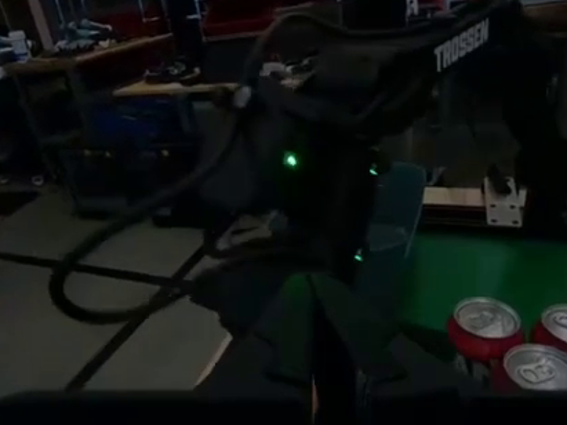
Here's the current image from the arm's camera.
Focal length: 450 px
Of pixel <20, 282> and pixel <478, 120>, the one with the larger depth is pixel <478, 120>.
Of pixel <226, 185> and pixel <80, 127>, the one with the larger depth is pixel <80, 127>.
Of pixel <138, 112> and pixel <68, 243>, the one with the larger depth is pixel <138, 112>.
From the lens, pixel <260, 20> is about 12 ft away.
The Euclidean distance from pixel <260, 20> to pixel <68, 243> measures 8 ft.
